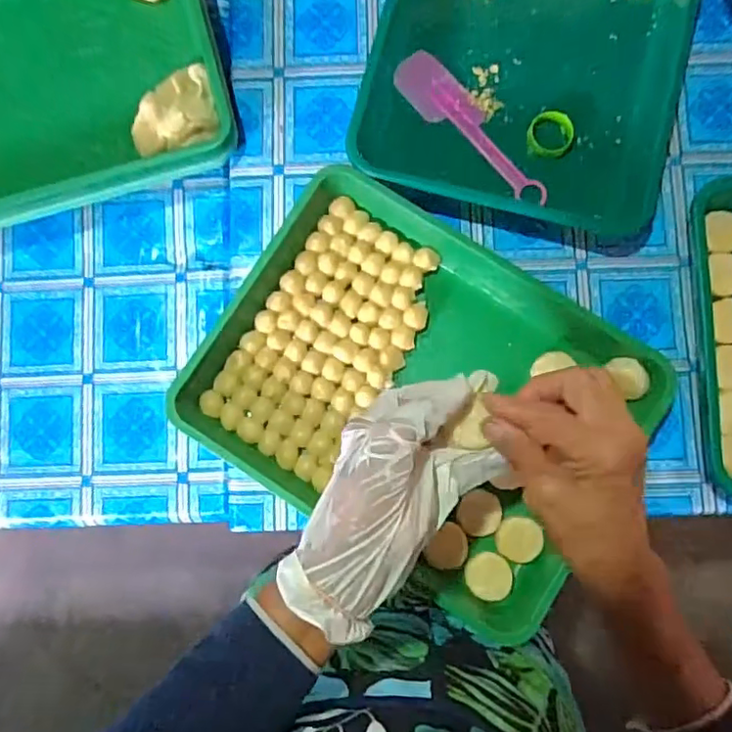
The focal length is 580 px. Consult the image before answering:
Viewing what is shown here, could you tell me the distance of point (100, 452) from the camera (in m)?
0.576

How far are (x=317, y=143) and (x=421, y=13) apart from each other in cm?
16.5

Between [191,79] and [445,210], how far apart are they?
279 millimetres

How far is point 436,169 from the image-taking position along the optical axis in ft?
1.805

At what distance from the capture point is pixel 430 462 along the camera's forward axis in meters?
0.379

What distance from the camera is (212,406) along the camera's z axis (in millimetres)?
524

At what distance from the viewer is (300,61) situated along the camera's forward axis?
1.896 feet

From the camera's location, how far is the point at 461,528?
504 mm

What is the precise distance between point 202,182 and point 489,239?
0.299 metres

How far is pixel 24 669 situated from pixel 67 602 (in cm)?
15.8

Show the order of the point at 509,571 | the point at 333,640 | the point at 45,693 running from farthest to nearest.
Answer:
the point at 45,693 → the point at 509,571 → the point at 333,640

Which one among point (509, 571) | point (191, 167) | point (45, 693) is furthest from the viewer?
point (45, 693)

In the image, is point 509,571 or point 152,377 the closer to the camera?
point 509,571

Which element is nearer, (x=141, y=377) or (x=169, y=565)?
(x=141, y=377)

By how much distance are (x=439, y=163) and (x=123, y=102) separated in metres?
0.342

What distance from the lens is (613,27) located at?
0.571 m

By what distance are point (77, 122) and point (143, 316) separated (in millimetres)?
221

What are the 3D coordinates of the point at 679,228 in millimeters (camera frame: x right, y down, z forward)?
(295, -129, 544)

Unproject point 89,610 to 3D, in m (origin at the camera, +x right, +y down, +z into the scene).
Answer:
(-0.638, 0.564, 1.336)

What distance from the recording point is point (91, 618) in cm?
133.5

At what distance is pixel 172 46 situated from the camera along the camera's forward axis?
1.961 feet

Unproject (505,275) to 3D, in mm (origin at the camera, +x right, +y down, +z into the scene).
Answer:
(125, -81, 518)
